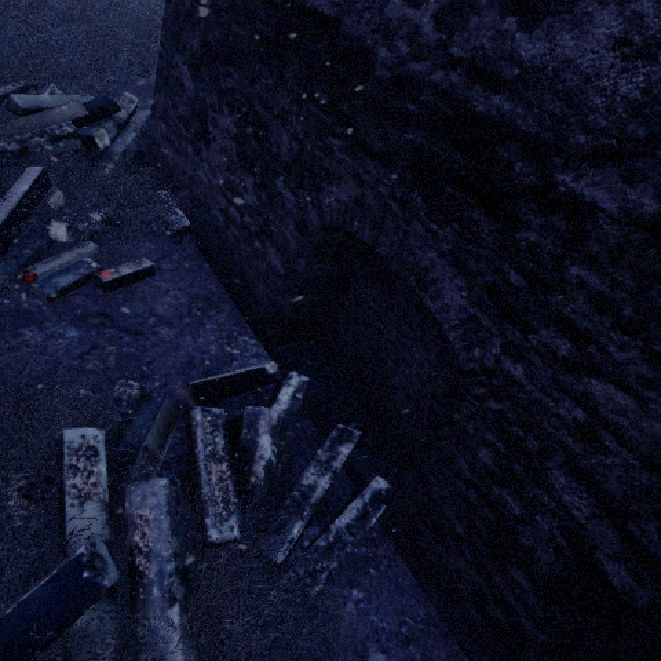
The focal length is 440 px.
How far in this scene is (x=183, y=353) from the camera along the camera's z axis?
3.44 m

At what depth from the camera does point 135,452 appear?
7.44 ft

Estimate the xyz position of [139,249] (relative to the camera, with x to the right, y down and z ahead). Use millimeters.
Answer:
(-1896, -805, 4169)

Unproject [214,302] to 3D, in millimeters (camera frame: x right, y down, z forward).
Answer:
(-1097, -272, 4023)

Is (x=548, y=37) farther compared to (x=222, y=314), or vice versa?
(x=222, y=314)

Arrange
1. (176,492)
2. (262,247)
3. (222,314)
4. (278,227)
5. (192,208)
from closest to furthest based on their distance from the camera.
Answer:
(176,492) → (278,227) → (262,247) → (222,314) → (192,208)

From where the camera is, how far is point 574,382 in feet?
6.31

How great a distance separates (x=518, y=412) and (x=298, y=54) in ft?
8.42

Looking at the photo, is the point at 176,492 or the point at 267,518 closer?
the point at 176,492

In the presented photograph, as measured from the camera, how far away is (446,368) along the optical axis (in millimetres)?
2861

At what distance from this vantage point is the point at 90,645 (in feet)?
5.66

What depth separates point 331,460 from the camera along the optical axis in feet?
9.94

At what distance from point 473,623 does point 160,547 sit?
69.1 inches

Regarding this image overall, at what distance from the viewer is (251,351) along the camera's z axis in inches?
147

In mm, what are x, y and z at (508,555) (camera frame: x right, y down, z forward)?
(860, 1094, 2318)

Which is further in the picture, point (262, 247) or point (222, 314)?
point (222, 314)

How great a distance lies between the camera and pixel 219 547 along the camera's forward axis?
7.29 ft

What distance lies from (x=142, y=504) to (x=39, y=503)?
0.48 m

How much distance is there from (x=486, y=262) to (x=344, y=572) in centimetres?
196

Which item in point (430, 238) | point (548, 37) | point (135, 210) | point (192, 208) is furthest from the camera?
point (192, 208)

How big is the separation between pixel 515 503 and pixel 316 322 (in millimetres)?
2008

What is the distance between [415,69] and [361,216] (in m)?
0.82

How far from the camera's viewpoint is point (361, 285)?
132 inches
